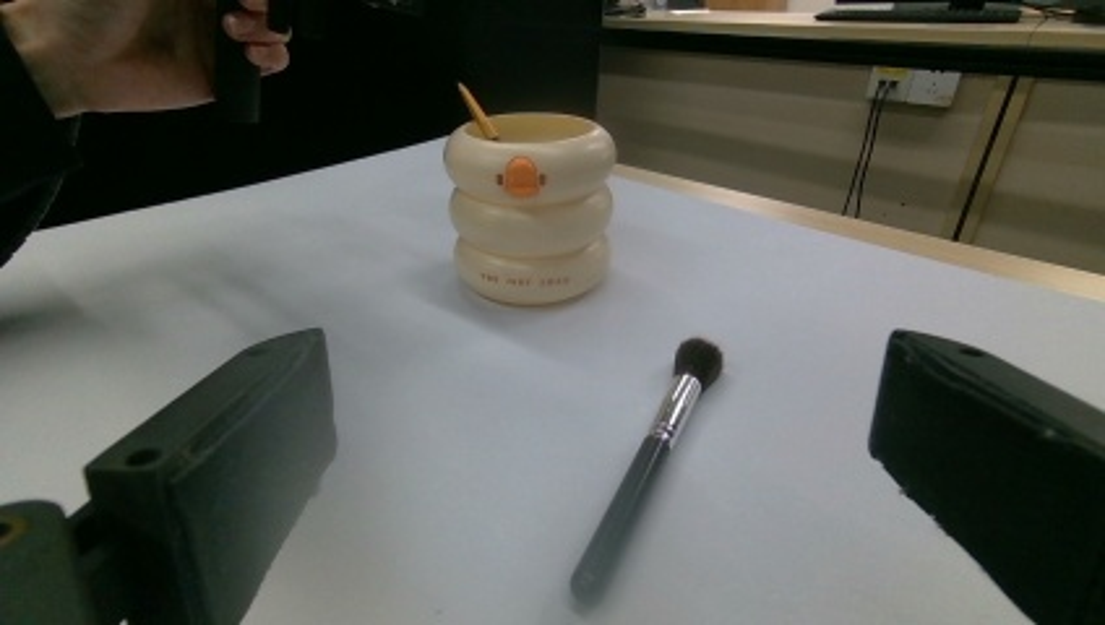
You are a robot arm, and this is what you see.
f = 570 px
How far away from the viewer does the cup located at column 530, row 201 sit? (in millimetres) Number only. 307
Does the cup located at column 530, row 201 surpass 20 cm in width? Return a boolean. false
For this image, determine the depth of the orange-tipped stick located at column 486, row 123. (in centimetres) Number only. 35.4
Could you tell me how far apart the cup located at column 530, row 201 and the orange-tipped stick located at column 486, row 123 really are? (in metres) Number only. 0.080
